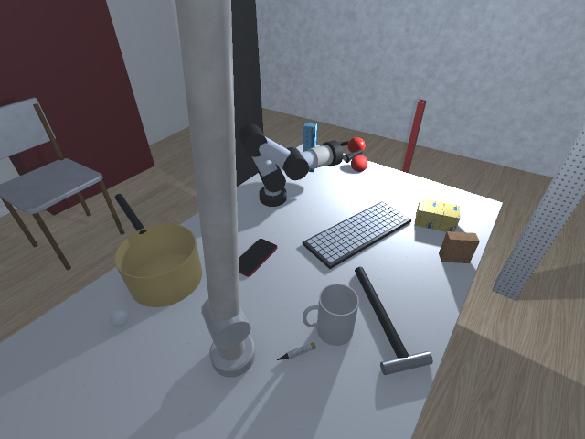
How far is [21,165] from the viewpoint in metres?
2.246

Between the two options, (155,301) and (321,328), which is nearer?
(321,328)

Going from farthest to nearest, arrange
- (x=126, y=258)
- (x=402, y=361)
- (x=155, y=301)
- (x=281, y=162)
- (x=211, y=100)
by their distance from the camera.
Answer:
(x=281, y=162), (x=126, y=258), (x=155, y=301), (x=402, y=361), (x=211, y=100)

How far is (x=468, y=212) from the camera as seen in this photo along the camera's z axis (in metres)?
1.166

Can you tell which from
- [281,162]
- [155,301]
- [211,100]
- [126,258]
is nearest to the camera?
[211,100]

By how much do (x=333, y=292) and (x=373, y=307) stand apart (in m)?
0.131

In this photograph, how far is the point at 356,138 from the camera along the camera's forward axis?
118.6 cm

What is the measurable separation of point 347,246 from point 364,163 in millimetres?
460

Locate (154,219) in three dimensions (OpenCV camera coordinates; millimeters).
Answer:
(-991, -3, 2431)

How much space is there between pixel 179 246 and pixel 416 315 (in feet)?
2.218

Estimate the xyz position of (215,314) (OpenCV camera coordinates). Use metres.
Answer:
(-0.142, 0.174, 0.621)

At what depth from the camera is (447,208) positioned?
1.078 meters

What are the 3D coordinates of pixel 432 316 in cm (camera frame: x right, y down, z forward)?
(34.9, 24.2, 83.9)

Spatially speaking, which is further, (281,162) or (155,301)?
(281,162)

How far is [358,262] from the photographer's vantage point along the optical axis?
985 millimetres

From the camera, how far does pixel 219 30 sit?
35.1 centimetres

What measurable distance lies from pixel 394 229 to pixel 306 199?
0.328 meters

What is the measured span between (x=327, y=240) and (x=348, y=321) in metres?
0.348

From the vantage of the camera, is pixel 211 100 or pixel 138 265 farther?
pixel 138 265

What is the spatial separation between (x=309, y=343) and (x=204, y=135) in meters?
0.558

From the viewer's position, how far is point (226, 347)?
653 mm

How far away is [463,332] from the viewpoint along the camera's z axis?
67.33 inches

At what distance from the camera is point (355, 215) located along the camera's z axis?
3.718 feet
